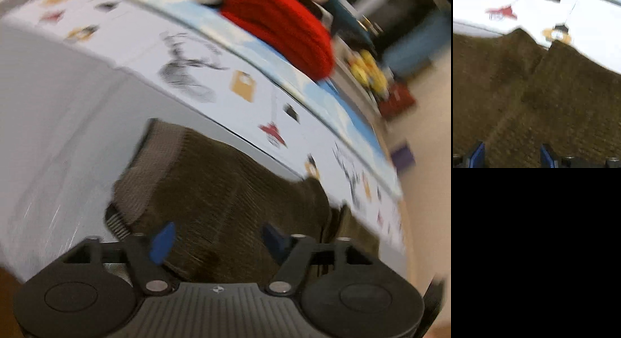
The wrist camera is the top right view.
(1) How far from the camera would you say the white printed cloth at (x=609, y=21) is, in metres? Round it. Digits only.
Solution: 0.48
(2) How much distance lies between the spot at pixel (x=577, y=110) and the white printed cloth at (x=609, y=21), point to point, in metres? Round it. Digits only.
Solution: 0.33
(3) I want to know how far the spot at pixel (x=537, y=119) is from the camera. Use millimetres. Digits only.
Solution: 238
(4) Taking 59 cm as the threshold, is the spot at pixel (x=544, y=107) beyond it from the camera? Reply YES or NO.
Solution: NO
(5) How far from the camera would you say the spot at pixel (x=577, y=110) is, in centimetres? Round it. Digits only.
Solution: 24
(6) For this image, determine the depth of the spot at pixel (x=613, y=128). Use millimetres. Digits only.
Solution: 233
